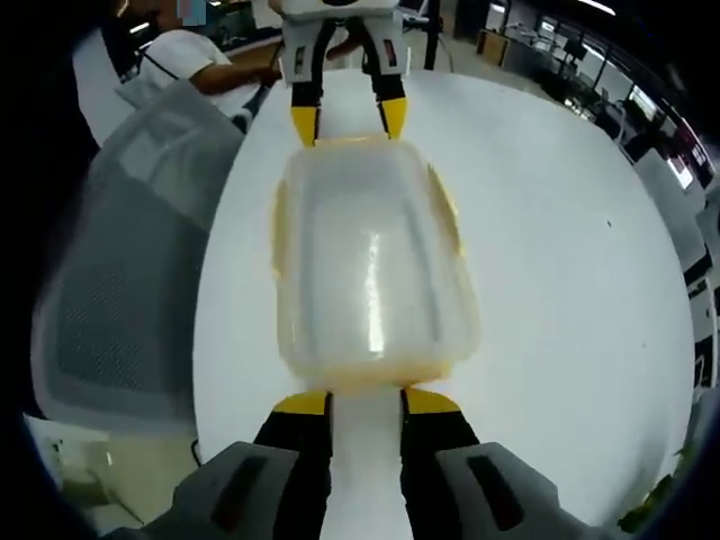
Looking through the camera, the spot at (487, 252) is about 21.1 centimeters away.
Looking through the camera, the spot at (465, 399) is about 16.2 centimeters away.
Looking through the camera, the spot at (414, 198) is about 23.1 centimeters away.
